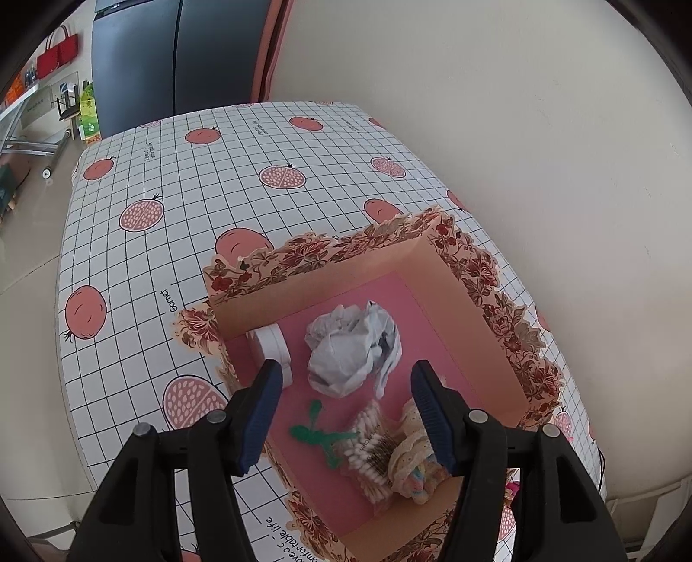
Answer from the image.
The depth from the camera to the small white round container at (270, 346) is 6.3 inches.
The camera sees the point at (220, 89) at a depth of 36.2 inches.
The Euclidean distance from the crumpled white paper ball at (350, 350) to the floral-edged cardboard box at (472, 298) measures 5.7 inches.
